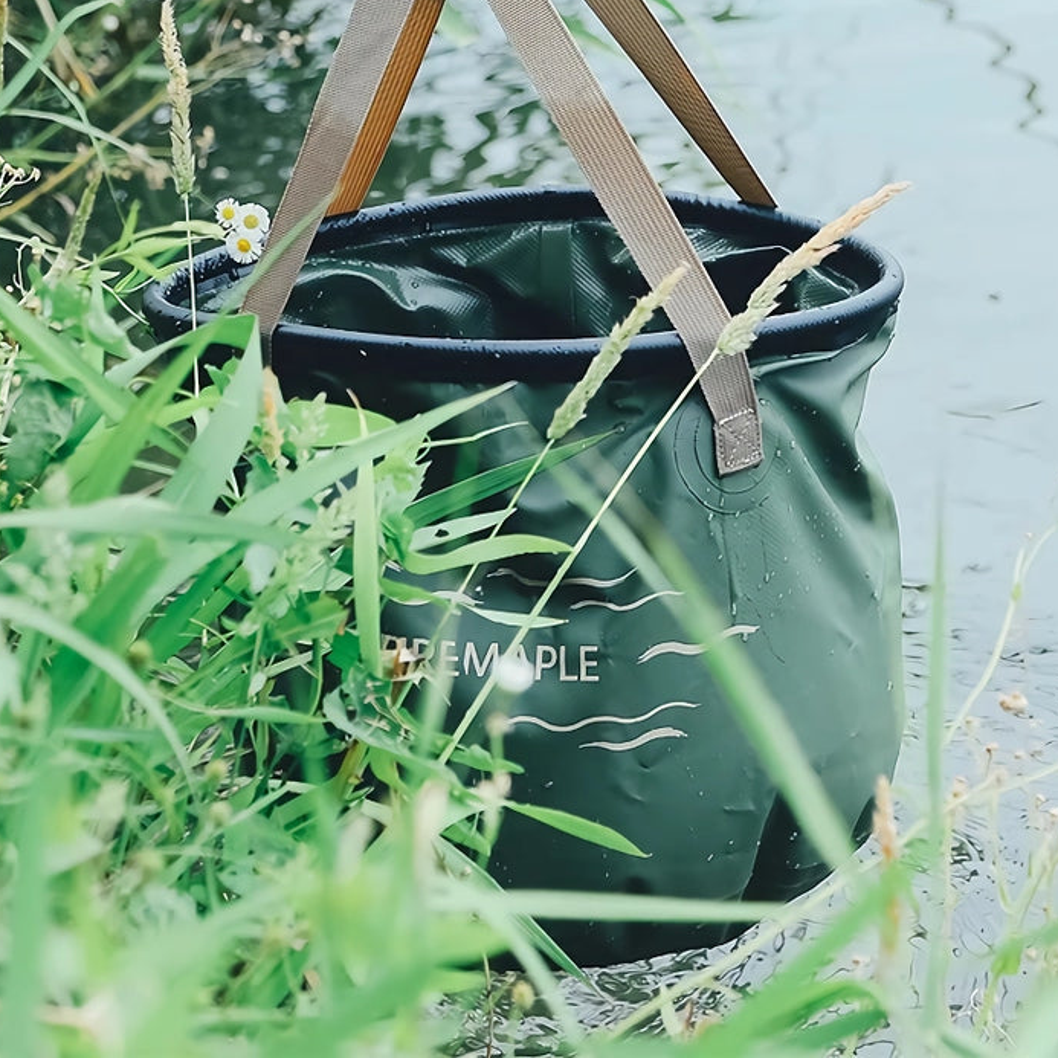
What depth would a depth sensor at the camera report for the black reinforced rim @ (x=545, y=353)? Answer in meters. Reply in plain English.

Close to 1.2 m.

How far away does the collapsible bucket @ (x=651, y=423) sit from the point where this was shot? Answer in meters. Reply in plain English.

About 1.3 m from the camera.

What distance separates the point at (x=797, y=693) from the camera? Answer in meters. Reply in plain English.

The point at (x=797, y=693) sits about 1.3 m away.

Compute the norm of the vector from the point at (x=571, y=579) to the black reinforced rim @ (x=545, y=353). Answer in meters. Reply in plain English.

Roughly 0.1 m.

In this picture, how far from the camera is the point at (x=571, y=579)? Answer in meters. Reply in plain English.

Its depth is about 1.3 m.

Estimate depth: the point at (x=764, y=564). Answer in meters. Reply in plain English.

I'd say 1.3 m.

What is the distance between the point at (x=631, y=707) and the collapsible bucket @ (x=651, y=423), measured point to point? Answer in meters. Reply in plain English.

Estimated: 0.1 m.

